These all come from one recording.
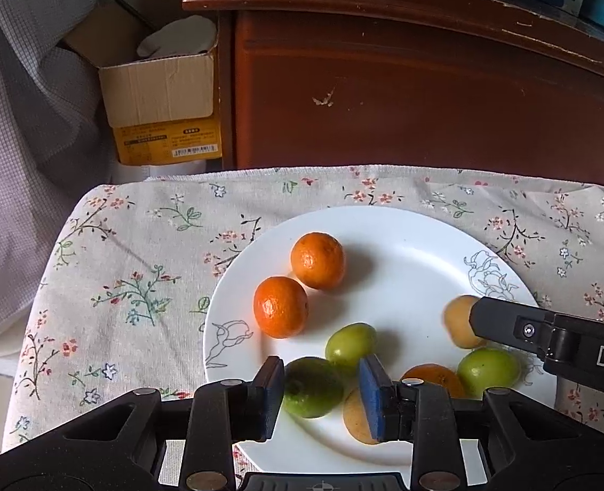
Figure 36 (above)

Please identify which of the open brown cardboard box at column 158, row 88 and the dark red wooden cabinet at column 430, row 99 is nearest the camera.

the dark red wooden cabinet

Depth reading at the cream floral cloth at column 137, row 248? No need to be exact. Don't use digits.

twenty-six centimetres

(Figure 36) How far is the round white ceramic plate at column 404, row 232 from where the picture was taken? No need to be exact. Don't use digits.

twenty-seven centimetres

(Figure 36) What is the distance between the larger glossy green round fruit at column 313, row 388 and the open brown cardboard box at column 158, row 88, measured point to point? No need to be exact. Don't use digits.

thirty-five centimetres

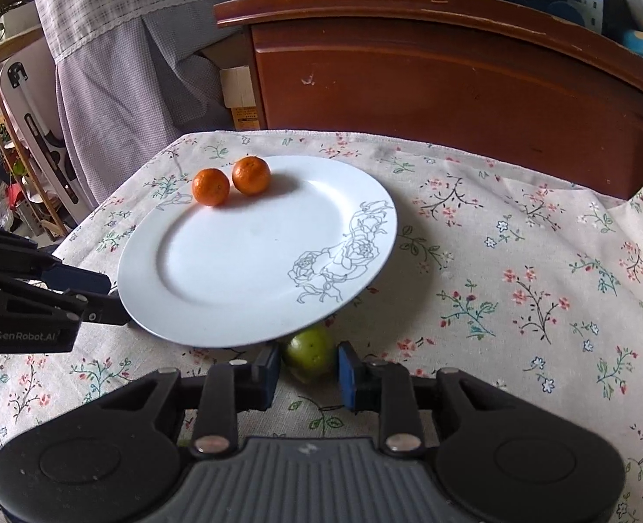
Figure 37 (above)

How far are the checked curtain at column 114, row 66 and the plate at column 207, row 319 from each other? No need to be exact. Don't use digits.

fifty centimetres

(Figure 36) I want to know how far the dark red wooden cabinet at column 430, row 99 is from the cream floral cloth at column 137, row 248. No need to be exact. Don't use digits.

twenty-four centimetres

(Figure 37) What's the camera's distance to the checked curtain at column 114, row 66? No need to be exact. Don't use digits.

thirty-nine centimetres

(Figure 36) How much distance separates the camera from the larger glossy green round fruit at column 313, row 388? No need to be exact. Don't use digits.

sixteen centimetres

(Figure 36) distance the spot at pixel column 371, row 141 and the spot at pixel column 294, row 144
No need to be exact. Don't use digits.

six centimetres

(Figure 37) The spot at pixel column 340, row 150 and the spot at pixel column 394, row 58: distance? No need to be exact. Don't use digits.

eleven centimetres

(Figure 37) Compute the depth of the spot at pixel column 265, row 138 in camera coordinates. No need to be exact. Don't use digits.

thirty-five centimetres

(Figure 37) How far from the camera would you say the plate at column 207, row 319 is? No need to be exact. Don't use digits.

eighteen centimetres

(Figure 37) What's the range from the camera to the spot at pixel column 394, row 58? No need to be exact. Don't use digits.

twenty-five centimetres

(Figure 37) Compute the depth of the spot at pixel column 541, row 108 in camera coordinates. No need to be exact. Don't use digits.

twenty-two centimetres

